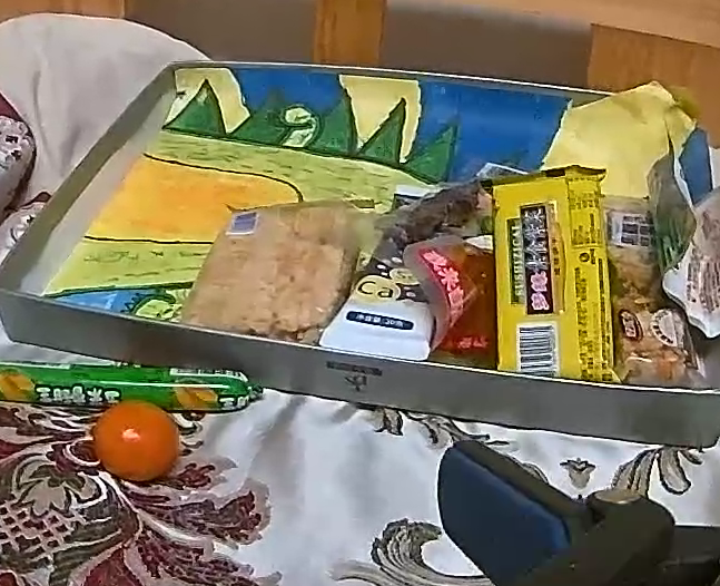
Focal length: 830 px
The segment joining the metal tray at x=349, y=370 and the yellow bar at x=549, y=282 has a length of 9 cm.
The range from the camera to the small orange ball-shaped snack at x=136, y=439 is 31 cm.
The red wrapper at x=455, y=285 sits 34 cm from the camera.
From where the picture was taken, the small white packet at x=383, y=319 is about 35 cm away.
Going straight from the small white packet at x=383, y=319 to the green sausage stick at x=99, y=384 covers 12 cm.
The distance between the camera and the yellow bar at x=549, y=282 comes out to 35 cm.
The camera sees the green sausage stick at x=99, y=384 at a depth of 34 cm.
